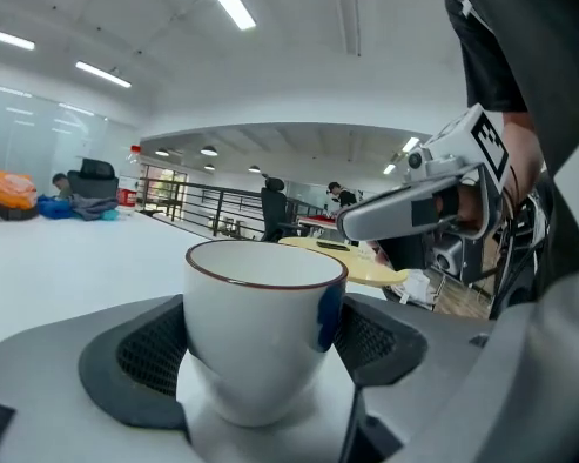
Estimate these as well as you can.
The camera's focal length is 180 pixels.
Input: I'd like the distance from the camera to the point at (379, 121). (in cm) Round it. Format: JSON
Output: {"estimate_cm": 209}
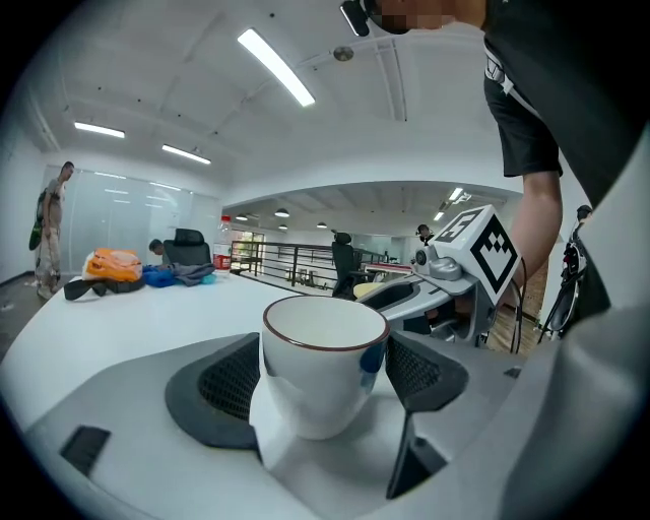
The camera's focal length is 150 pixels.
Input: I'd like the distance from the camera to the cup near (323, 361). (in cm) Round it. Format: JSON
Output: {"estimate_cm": 5}
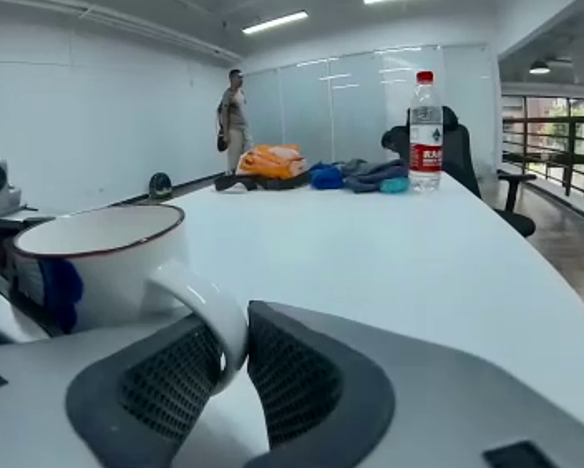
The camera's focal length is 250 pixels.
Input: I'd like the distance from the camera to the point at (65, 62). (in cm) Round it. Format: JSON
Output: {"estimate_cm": 188}
